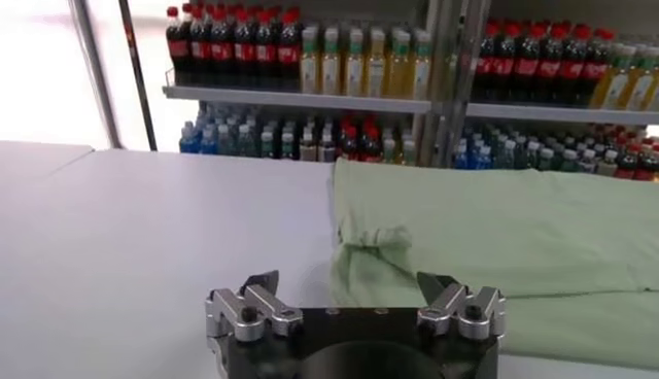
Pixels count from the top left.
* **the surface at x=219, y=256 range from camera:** 11.5 inches
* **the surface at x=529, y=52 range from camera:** 40.9 inches
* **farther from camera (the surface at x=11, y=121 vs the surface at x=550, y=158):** the surface at x=11, y=121
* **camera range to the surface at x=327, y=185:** 16.1 inches
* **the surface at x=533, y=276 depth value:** 11.2 inches
